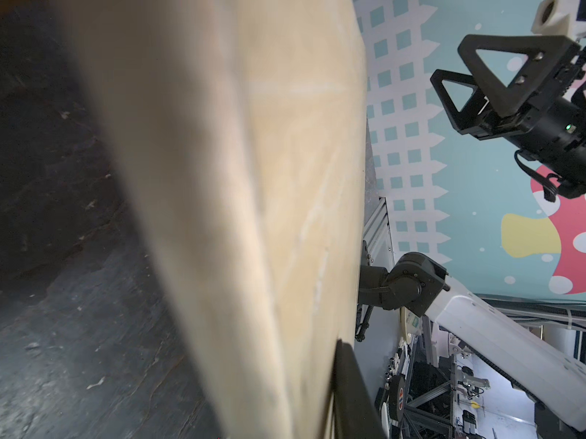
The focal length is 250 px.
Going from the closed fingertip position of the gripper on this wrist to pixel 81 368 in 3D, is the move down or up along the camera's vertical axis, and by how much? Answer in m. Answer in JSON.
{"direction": "down", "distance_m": 0.029}

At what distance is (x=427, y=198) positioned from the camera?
0.605 meters

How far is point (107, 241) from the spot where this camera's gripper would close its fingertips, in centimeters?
13.3

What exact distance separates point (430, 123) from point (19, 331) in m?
0.655

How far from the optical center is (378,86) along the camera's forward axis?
0.557 metres

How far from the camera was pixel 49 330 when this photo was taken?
13.3 centimetres

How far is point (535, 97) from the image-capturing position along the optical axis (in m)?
0.211

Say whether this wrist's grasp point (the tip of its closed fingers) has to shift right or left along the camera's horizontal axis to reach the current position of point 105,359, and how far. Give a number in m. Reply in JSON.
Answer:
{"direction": "left", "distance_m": 0.115}

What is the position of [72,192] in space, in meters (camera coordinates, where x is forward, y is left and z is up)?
(0.139, 0.119, 0.014)

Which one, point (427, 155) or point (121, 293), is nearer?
point (121, 293)

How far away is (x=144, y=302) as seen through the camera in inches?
6.67

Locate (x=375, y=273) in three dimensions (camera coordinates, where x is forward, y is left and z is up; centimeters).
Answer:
(36.9, -12.7, -7.7)

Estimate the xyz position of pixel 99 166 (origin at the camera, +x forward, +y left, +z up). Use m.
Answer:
(0.149, 0.113, 0.029)

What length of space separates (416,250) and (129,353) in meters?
0.680

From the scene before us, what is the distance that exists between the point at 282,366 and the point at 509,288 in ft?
2.553

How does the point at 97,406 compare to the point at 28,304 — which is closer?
the point at 28,304

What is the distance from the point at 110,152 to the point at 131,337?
0.358 ft

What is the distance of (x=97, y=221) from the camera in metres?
0.148

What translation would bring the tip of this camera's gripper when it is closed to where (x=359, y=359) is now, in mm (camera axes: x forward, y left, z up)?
(337, -113, -182)

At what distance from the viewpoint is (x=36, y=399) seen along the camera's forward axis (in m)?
0.130

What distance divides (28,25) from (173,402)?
0.226 metres

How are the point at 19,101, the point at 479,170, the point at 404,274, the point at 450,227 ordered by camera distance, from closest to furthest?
the point at 19,101, the point at 404,274, the point at 479,170, the point at 450,227

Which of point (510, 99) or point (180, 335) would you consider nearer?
point (180, 335)

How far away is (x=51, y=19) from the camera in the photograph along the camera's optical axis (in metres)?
0.131

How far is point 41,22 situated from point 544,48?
0.353m

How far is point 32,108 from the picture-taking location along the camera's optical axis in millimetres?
126

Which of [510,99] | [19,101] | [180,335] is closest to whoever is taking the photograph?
[19,101]
